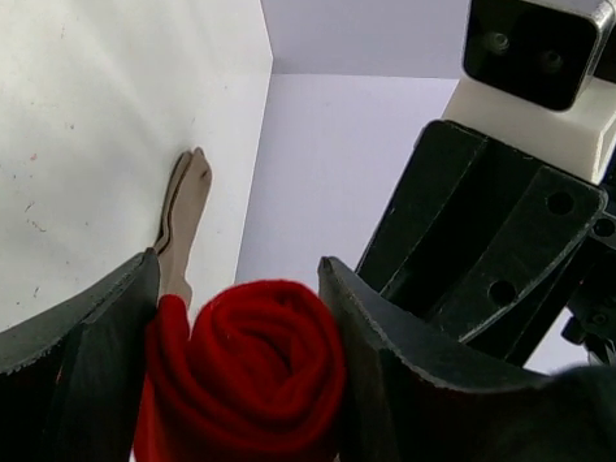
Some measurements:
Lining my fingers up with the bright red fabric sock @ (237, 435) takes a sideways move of 0.3 cm to the right.
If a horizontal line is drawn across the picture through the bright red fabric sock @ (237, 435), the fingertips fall above it.
